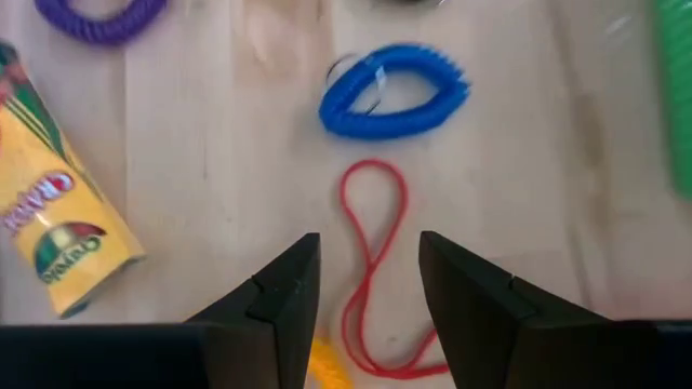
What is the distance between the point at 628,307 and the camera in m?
0.140

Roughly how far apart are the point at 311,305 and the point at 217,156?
7.9cm

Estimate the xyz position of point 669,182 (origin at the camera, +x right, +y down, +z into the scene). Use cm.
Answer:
(13.7, -0.5, 14.8)

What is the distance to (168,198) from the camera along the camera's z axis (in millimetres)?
138

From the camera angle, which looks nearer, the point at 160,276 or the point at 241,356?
the point at 241,356

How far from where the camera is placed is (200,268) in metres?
0.134

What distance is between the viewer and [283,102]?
14.6 centimetres

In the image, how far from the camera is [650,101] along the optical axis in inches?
6.03

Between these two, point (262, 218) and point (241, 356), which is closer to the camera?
point (241, 356)

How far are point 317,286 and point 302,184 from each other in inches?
2.10

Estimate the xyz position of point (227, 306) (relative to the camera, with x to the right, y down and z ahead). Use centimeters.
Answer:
(-2.1, 2.0, 6.3)

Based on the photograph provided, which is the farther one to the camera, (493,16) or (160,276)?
(493,16)

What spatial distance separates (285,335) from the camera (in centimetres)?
6.6

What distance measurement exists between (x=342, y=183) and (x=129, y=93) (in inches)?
3.72

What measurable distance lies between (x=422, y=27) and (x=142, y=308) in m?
0.161

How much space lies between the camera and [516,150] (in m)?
0.147

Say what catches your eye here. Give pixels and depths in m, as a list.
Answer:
- blue coil (394, 92): 0.147 m

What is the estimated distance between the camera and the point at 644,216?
0.146 metres
